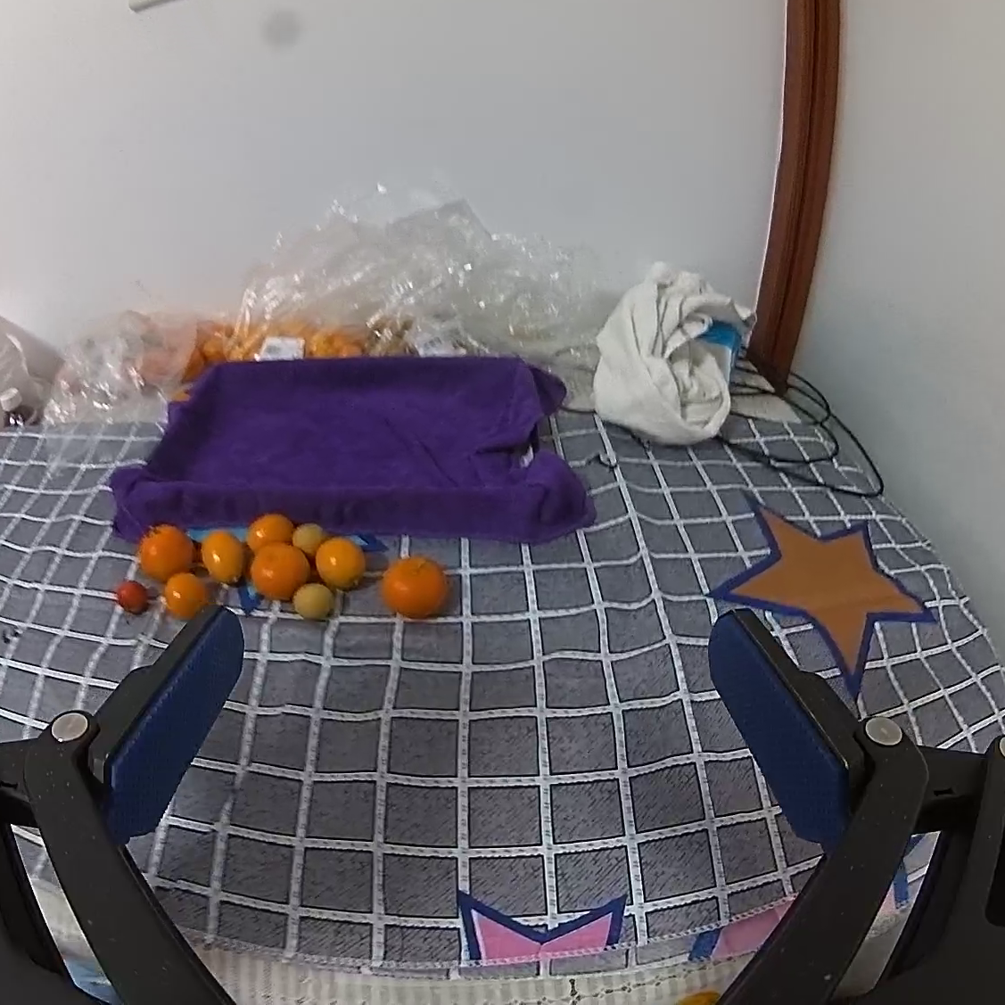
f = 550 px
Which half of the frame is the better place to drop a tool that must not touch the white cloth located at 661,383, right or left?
Left

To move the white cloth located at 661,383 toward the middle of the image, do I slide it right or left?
Left

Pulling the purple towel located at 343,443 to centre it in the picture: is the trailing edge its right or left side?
Left

